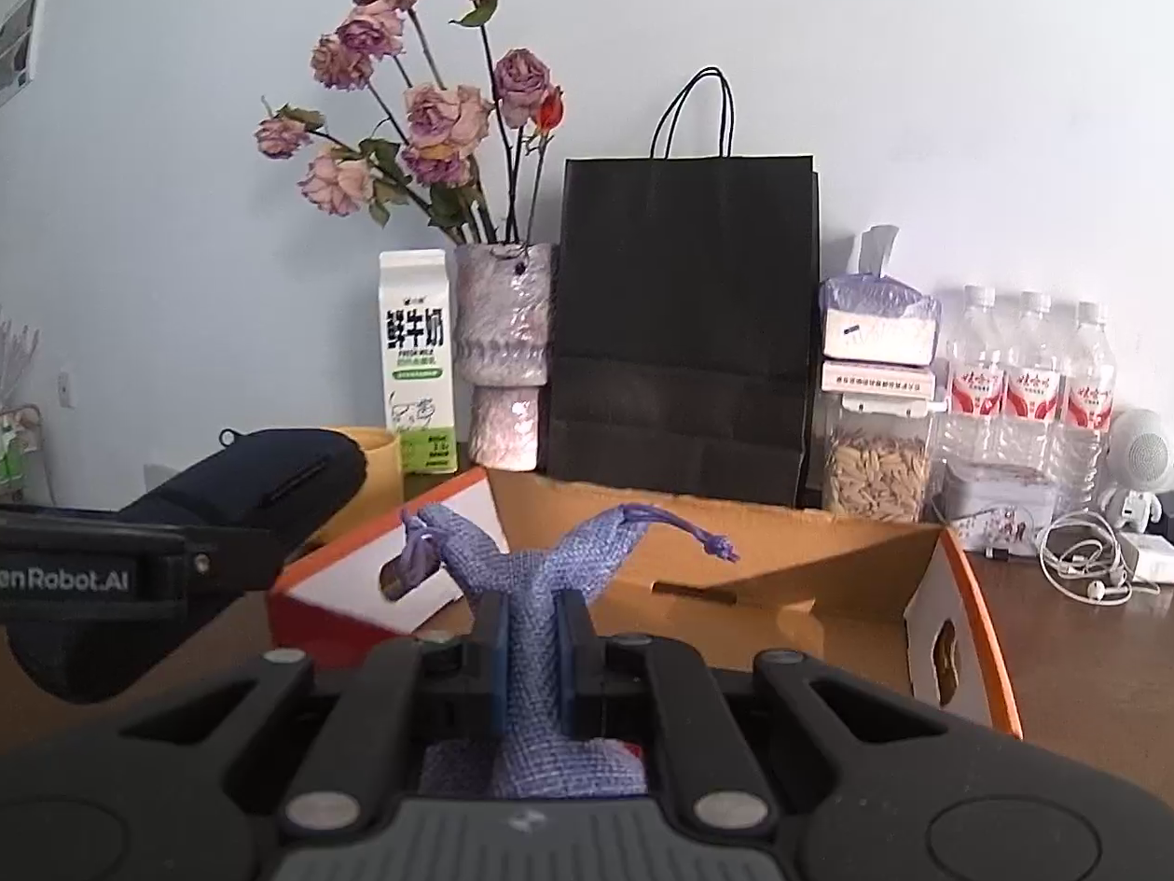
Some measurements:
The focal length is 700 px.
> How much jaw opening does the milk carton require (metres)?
Maybe 0.073 metres.
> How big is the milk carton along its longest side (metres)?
About 0.235 metres.
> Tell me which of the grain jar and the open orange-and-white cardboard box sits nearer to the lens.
The open orange-and-white cardboard box is closer.
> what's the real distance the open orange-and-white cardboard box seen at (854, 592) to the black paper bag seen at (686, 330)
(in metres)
Just about 0.300 metres.
